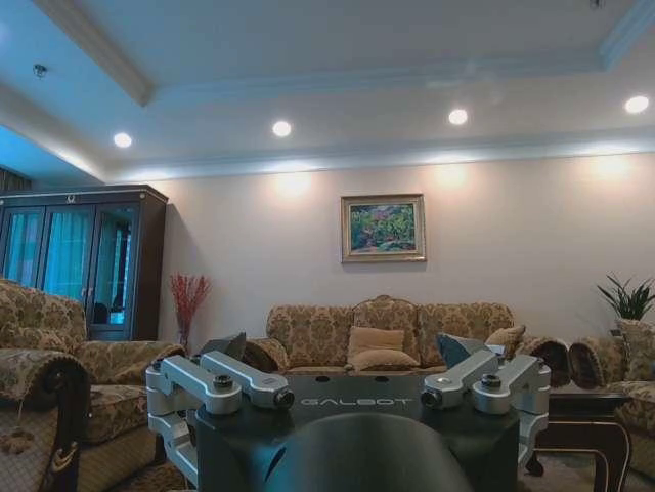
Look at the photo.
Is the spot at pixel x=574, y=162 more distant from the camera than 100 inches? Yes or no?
yes

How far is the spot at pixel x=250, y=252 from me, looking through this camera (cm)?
404 centimeters

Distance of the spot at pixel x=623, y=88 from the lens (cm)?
319 centimeters

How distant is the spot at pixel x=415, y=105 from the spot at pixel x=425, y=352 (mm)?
2069 millimeters

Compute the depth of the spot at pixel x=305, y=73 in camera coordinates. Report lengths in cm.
313 centimeters

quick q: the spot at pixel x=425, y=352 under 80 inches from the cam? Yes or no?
no

